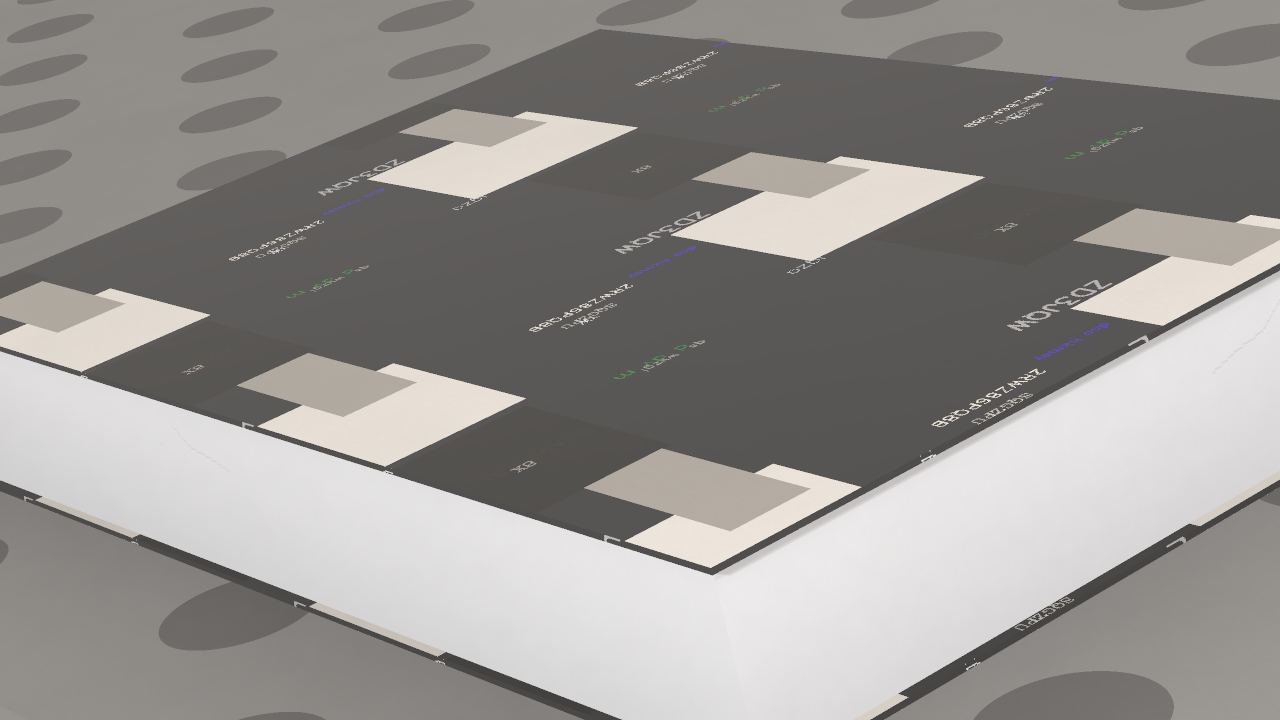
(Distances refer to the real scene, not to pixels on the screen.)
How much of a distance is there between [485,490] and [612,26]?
35.8 centimetres

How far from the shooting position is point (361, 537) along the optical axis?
0.461 metres

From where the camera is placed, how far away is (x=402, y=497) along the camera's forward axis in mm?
446

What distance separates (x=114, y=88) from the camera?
83.0cm

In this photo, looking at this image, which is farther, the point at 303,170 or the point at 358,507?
the point at 303,170

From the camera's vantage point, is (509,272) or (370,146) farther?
(370,146)

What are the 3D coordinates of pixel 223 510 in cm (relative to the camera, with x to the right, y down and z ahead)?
(-6.3, 2.3, 49.5)

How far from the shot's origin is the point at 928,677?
0.412m

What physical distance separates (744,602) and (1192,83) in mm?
263

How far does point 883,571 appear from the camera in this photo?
0.406 metres

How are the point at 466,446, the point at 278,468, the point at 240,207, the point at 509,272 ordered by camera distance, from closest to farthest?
the point at 466,446 < the point at 278,468 < the point at 509,272 < the point at 240,207

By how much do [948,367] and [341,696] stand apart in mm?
95

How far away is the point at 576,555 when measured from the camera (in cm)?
41.4

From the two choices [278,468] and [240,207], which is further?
[240,207]

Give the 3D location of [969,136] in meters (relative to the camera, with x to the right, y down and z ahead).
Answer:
(0.053, -0.036, 0.523)

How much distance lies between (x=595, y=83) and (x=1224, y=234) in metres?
0.181

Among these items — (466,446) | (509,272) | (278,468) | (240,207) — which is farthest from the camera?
(240,207)

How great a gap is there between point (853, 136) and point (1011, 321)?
103mm

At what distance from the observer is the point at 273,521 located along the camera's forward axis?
482 millimetres

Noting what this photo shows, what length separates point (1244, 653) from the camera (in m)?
0.401

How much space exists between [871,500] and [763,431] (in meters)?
0.025

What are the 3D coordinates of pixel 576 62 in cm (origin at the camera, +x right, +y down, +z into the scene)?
(-1.2, -5.7, 62.4)

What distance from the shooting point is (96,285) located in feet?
1.827
